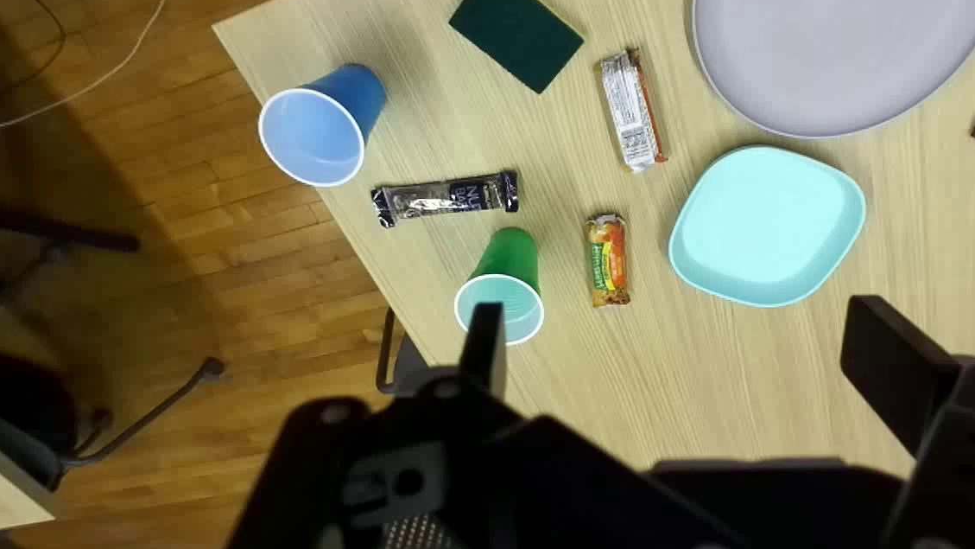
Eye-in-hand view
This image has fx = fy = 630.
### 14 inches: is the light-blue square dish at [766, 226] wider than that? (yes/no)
No

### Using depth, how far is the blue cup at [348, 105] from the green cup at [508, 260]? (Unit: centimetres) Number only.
22

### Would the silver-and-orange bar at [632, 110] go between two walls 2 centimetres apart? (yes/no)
No

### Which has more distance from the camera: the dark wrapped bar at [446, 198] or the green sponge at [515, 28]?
dark wrapped bar

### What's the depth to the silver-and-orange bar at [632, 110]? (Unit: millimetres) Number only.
614

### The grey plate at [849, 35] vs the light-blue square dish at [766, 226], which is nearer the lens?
grey plate

